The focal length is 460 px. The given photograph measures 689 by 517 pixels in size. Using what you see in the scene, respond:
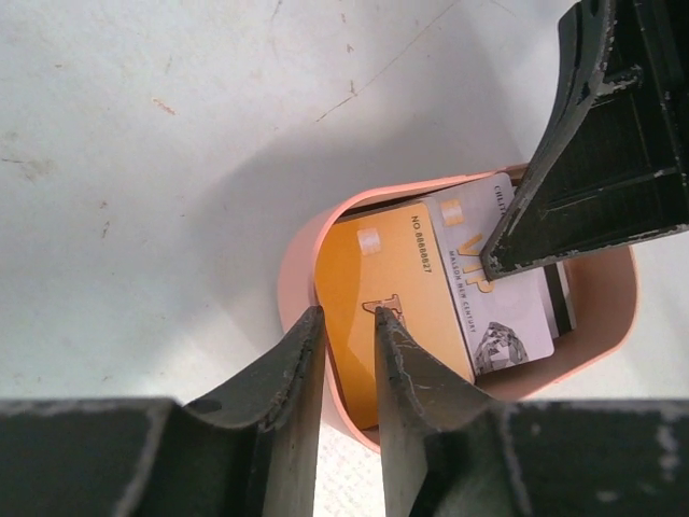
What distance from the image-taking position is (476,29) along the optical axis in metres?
0.264

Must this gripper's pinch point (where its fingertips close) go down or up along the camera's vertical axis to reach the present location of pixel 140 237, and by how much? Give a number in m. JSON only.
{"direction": "up", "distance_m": 0.026}

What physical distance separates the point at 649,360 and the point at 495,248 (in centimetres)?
20.0

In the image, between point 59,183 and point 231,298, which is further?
point 231,298

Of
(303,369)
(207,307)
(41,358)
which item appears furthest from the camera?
(207,307)

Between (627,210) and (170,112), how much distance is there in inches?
7.28

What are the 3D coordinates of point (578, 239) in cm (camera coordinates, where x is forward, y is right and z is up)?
(19.0, 9.7, 0.8)

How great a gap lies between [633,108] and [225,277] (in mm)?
173

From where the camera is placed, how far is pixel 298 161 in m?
0.203

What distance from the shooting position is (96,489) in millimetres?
30

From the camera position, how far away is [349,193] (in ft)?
0.700

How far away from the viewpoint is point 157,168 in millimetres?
175

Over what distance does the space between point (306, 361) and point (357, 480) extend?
0.424 feet

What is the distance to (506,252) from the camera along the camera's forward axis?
0.644 feet

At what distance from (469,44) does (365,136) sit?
0.316 ft

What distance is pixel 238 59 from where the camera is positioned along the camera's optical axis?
0.194 m

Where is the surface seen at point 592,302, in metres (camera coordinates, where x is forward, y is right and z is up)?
(0.257, 0.140, -0.025)

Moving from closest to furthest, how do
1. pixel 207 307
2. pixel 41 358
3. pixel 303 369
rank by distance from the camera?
pixel 303 369, pixel 41 358, pixel 207 307

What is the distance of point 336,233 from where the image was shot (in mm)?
189

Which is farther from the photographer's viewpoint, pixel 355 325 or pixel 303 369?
pixel 355 325

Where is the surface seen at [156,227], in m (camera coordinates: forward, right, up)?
(0.173, -0.070, 0.011)

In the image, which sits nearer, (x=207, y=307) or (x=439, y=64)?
(x=207, y=307)

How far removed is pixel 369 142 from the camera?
22.1 cm

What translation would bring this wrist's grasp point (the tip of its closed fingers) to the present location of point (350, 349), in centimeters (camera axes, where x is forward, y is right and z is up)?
(3.9, 0.1, -1.9)

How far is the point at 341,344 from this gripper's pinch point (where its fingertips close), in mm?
42

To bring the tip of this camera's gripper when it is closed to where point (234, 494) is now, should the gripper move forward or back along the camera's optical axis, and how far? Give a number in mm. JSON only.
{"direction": "back", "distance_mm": 99}

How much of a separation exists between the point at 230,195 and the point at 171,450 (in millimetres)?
161
